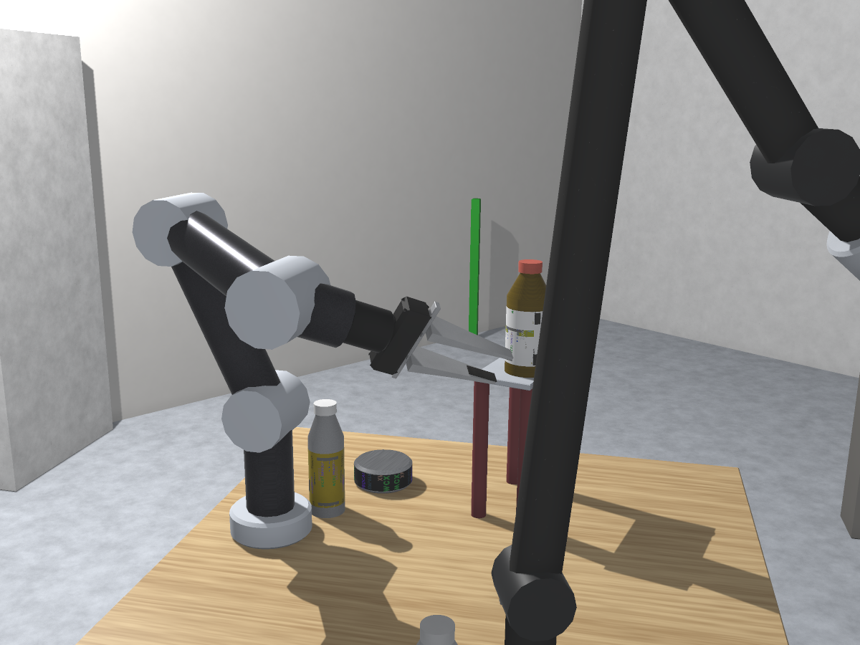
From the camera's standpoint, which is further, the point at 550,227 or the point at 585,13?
the point at 550,227

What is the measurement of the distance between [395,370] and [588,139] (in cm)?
41.0

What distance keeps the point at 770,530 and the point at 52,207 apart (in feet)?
7.724

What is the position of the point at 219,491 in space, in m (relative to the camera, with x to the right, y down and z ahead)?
(-0.641, 0.517, 2.706)

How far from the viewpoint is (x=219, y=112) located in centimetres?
332.3

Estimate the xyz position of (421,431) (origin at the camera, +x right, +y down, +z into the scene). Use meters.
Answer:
(-0.032, 0.392, 3.208)

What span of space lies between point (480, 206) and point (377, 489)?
10.162 ft

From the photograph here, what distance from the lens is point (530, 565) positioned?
720mm

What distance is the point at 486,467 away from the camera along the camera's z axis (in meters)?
1.176

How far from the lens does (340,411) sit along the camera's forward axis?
3395mm

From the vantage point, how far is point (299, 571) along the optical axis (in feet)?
3.456

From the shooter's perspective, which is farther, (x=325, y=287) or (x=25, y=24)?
(x=25, y=24)

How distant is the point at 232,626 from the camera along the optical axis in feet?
3.100

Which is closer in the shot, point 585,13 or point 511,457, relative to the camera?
point 585,13

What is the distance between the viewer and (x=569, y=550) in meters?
1.107

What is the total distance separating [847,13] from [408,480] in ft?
10.853

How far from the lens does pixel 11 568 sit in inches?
89.06
